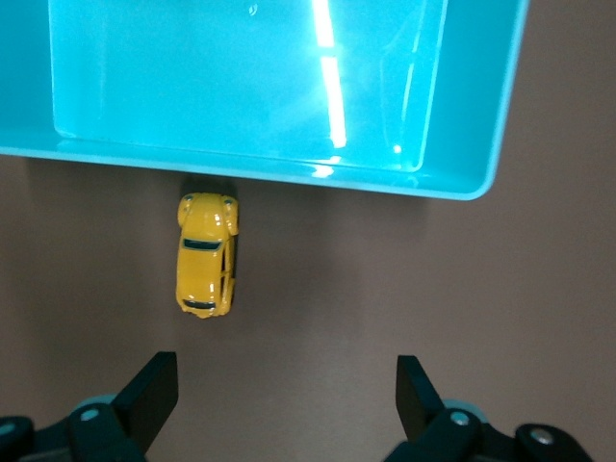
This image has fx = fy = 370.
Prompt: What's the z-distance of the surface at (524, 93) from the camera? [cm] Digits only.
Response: 30.3

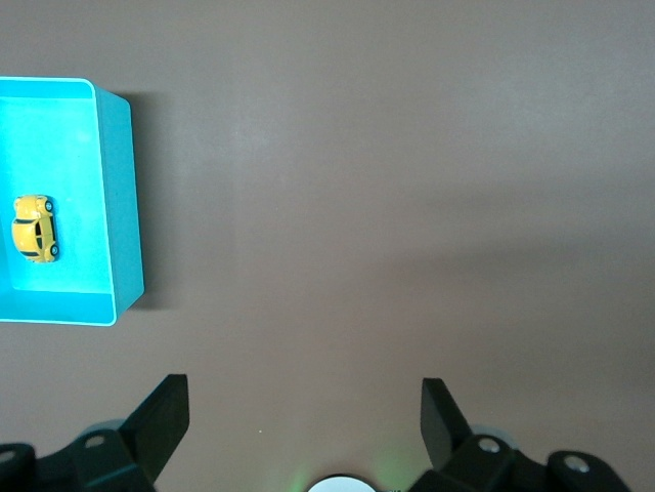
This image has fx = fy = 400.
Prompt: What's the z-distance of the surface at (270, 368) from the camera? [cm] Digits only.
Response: 66.1

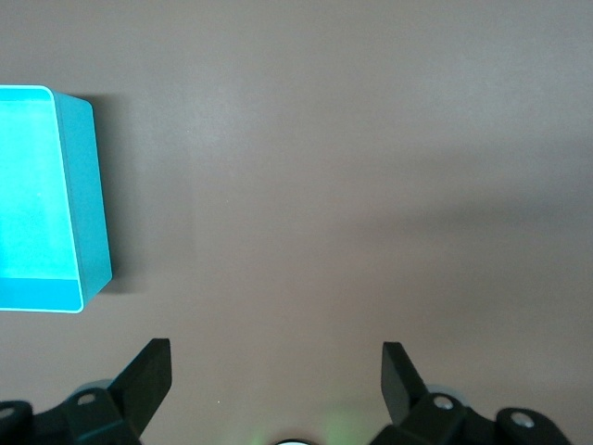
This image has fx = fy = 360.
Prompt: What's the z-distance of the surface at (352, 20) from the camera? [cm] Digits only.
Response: 51.5

